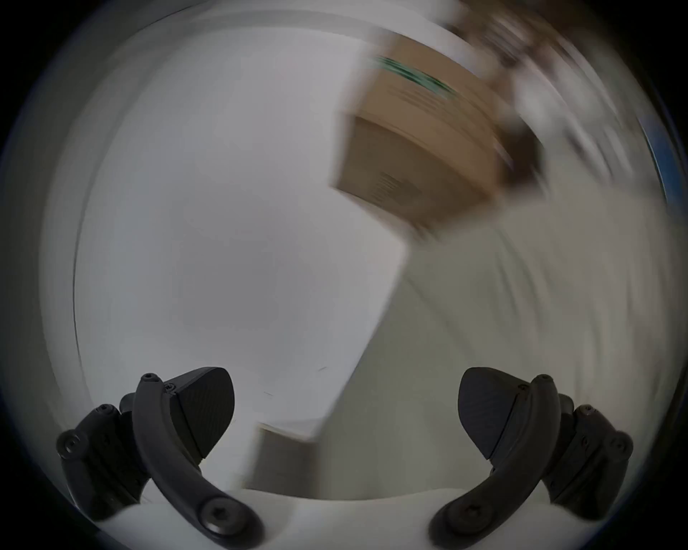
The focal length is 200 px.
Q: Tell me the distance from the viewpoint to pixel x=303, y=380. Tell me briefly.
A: Pixel x=303, y=380 has a depth from the camera of 42.2 inches.
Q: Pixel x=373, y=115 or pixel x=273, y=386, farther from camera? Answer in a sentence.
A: In terms of distance to the camera, between pixel x=373, y=115 and pixel x=273, y=386 the larger belongs to pixel x=273, y=386.
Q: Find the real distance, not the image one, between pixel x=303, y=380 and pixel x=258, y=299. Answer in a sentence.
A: The direct distance between pixel x=303, y=380 and pixel x=258, y=299 works out to 20.9 inches.
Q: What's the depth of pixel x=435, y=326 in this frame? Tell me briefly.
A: The distance from the camera to pixel x=435, y=326 is 25.0 inches.
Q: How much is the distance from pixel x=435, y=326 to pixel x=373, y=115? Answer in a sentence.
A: Measured point to point, pixel x=435, y=326 and pixel x=373, y=115 are 25.8 inches apart.
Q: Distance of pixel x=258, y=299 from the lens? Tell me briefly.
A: The image puts pixel x=258, y=299 at a depth of 39.4 inches.
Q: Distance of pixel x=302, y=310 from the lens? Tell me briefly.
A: Pixel x=302, y=310 is at a depth of 40.6 inches.
